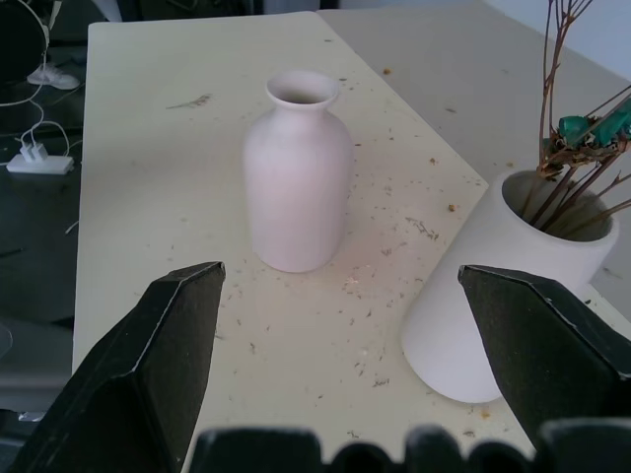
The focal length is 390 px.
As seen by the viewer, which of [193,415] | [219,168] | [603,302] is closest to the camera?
[193,415]

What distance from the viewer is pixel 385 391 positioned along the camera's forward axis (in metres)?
0.261

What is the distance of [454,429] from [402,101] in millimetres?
420

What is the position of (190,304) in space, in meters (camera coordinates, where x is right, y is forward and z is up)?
(-0.024, 0.079, -0.014)

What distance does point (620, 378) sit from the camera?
5.7 centimetres

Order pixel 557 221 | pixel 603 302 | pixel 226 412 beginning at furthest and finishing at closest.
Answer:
pixel 603 302, pixel 226 412, pixel 557 221

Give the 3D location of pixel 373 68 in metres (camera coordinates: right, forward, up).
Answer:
(0.097, 0.602, 0.260)

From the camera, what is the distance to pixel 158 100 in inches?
19.17

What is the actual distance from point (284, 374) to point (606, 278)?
0.304 m

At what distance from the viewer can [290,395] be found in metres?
0.253

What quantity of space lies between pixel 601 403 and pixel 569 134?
0.136 meters

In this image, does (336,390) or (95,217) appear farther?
(95,217)

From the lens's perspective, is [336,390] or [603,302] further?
[603,302]

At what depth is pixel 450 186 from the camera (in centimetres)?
41.7

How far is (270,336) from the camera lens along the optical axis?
0.280m

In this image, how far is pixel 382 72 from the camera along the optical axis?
1.945ft

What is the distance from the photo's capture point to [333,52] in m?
0.629

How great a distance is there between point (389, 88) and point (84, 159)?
0.404 m

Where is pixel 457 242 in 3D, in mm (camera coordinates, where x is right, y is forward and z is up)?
(83, 217, -4)

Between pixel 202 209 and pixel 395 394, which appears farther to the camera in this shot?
pixel 202 209

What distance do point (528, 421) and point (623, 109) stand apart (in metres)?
0.137

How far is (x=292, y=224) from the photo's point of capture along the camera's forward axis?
0.276 meters

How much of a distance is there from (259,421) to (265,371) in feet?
0.105
